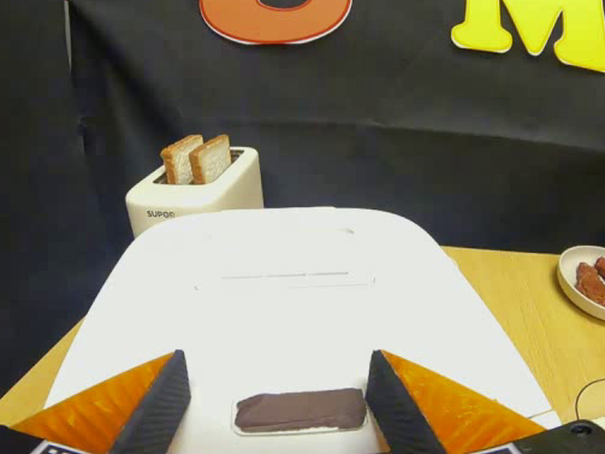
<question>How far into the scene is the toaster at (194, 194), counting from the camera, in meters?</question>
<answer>0.382</answer>
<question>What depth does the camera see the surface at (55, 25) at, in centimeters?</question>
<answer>48.3</answer>
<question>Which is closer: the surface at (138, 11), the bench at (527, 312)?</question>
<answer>bench at (527, 312)</answer>
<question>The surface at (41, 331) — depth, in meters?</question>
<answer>0.604</answer>
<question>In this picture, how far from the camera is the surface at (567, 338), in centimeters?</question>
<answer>35.2</answer>
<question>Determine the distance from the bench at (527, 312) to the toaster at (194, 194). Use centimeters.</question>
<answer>42.1</answer>
